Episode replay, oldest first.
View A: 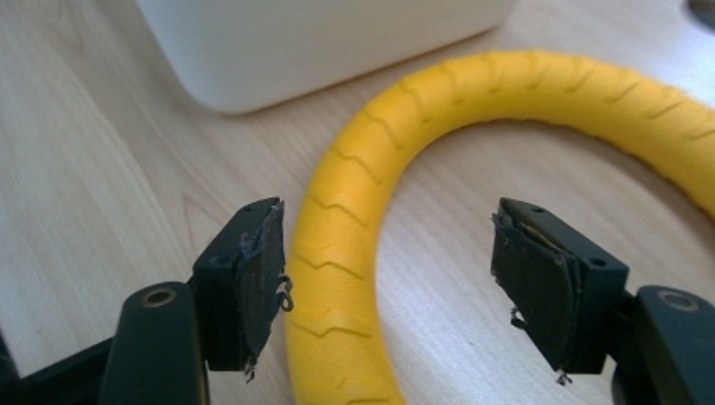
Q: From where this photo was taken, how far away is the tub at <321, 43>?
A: From the viewpoint of this photo, the tub at <321, 43> is 19 cm away.
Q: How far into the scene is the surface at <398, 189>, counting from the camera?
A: Seen from the camera, the surface at <398, 189> lies at a depth of 21 cm.
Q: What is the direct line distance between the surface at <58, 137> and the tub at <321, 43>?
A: Taking depth into account, the surface at <58, 137> and the tub at <321, 43> are 17 cm apart.
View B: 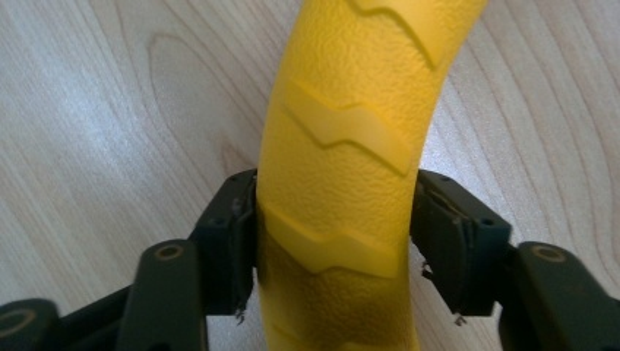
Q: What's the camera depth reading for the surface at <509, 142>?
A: In camera coordinates, the surface at <509, 142> has a depth of 11 cm.
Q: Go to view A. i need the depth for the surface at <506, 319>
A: Seen from the camera, the surface at <506, 319> lies at a depth of 19 cm.
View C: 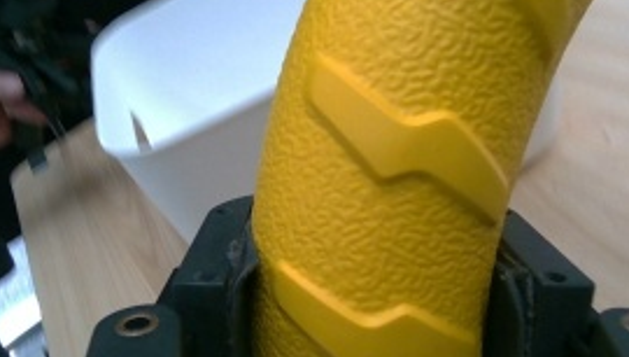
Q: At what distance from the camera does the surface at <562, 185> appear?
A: The estimated depth of the surface at <562, 185> from the camera is 32 cm.
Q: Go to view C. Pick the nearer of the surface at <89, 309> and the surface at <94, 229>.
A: The surface at <89, 309> and the surface at <94, 229> differ in depth, and the closer of them is the surface at <89, 309>.
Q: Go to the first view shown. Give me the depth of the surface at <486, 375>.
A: The distance from the camera to the surface at <486, 375> comes out to 18 cm.
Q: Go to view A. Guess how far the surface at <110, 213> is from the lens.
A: The distance from the camera to the surface at <110, 213> comes out to 20 cm.
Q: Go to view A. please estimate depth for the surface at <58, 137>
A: The distance from the camera to the surface at <58, 137> is 22 cm.
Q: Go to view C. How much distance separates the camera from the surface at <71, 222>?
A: By my estimate, the surface at <71, 222> is 48 cm from the camera.
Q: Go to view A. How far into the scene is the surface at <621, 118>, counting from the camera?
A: Looking through the camera, the surface at <621, 118> is about 21 cm away.
